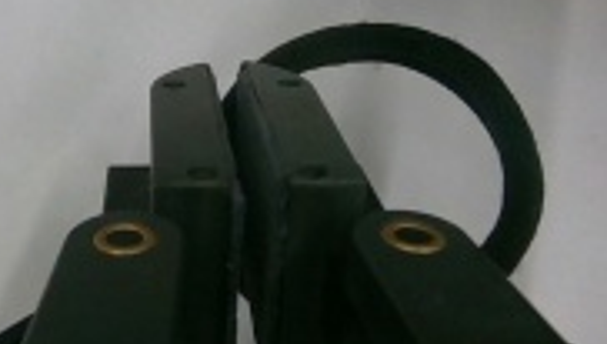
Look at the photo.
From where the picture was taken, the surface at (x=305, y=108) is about 99 mm away.
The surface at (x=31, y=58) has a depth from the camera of 140 mm.
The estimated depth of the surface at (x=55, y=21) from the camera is 144 mm.
